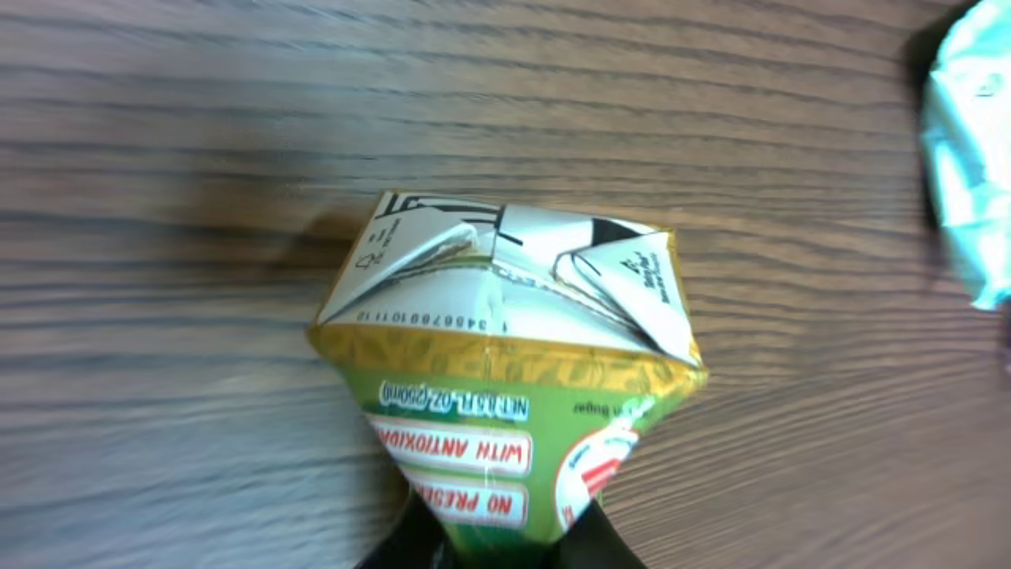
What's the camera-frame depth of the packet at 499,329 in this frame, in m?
0.063 meters
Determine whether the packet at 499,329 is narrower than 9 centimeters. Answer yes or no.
yes
